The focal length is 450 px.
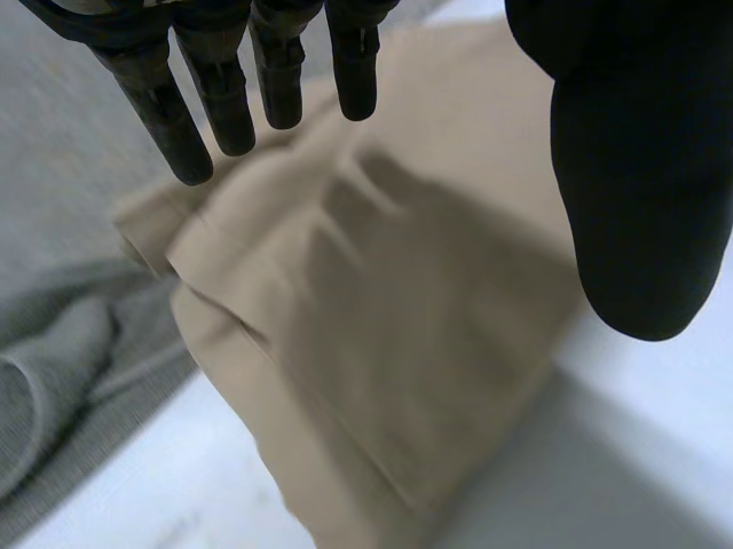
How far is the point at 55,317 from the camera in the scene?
0.40 meters

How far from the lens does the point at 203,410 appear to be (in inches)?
11.95

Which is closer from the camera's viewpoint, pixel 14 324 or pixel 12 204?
pixel 14 324

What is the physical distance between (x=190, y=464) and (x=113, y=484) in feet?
0.20

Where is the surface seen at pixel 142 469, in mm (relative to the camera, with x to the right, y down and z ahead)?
(-146, 124, 289)

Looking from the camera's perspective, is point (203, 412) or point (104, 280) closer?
point (203, 412)

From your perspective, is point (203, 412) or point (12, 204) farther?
point (12, 204)

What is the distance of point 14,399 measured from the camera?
32.8 centimetres

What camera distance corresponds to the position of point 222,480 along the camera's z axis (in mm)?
266

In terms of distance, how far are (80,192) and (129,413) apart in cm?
45.0

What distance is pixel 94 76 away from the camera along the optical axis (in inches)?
23.41

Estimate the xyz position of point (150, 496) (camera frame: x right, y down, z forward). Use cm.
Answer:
(-13.4, 13.5, 27.4)

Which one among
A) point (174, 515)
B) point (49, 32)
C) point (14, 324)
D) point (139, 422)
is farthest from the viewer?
point (49, 32)

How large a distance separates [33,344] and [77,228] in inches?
13.20

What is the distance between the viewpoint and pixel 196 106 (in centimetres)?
65.6

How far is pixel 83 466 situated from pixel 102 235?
45.2 cm

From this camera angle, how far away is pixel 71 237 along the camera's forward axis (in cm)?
64.7

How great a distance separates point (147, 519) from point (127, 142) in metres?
0.55

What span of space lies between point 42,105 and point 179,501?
0.57 m

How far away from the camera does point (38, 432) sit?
315 mm

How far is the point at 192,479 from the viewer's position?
27.3 centimetres

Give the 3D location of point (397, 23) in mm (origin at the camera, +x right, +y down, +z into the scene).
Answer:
(51, -426, 745)

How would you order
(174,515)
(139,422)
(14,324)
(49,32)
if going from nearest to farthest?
(174,515) < (139,422) < (14,324) < (49,32)
